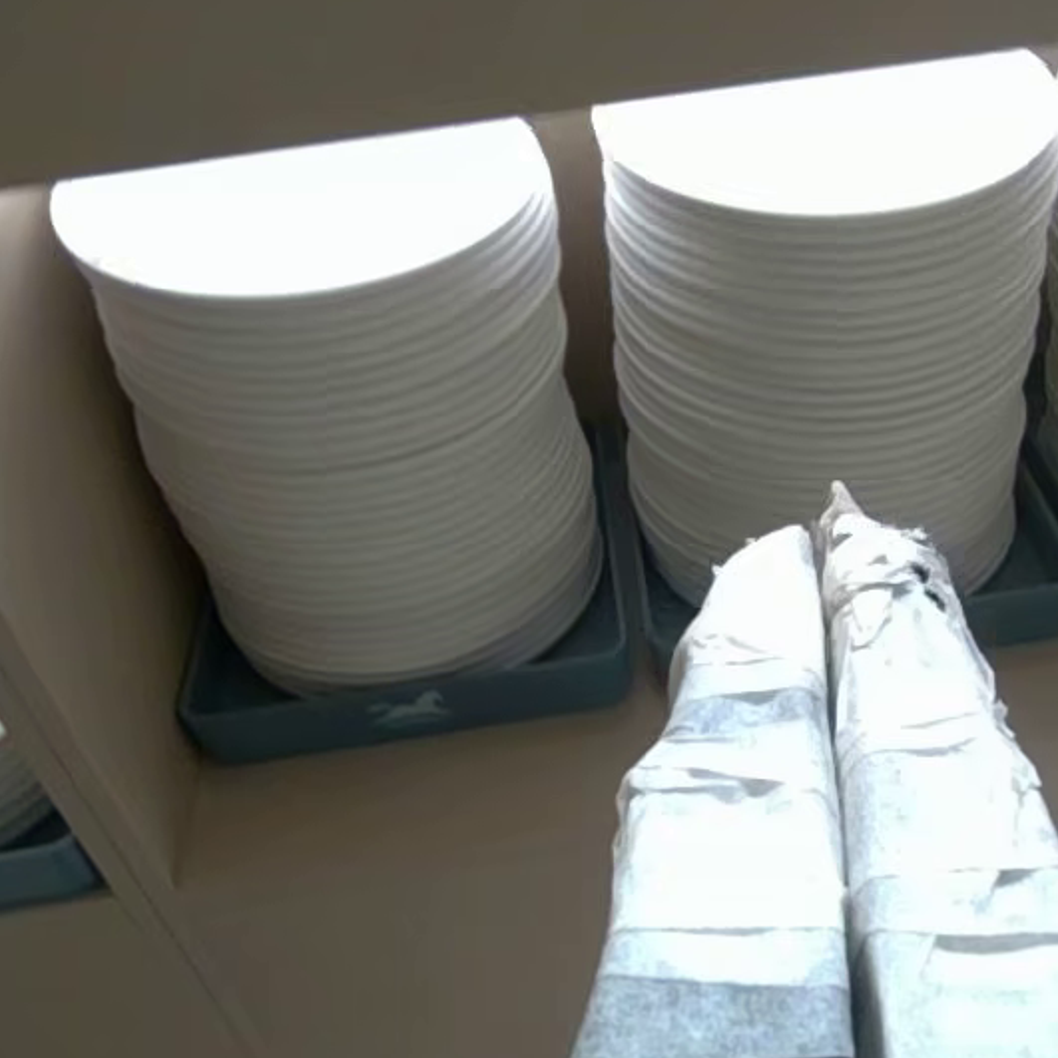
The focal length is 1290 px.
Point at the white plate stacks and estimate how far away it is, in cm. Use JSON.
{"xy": [829, 303], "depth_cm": 60.4}
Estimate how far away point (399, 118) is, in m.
0.416
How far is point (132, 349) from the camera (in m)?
0.604
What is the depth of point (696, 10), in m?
0.406
